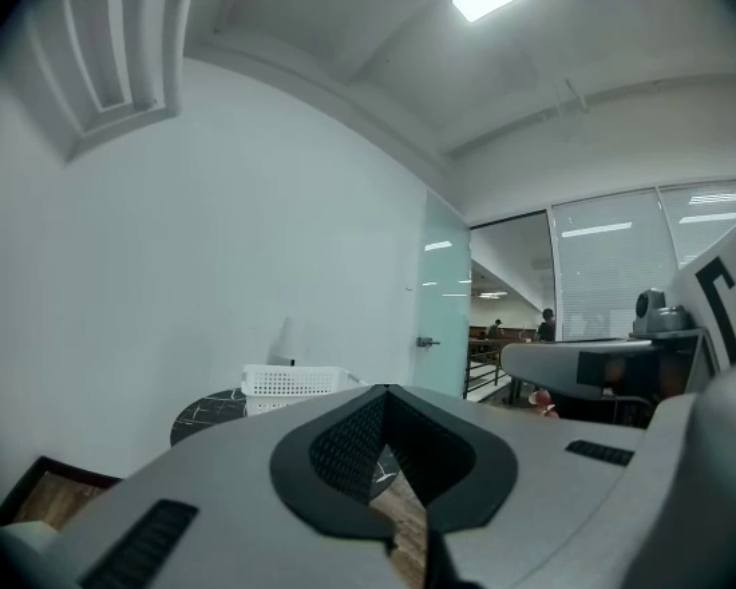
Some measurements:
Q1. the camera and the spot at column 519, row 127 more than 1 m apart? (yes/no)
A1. yes

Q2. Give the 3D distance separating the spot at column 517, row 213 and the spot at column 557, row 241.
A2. 0.53 m

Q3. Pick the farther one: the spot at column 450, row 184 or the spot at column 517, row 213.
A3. the spot at column 450, row 184

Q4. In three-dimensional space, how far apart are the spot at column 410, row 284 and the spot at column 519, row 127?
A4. 2.54 m

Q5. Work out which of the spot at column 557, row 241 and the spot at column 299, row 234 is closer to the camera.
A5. the spot at column 299, row 234

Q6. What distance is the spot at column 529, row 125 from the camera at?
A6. 1.58 m

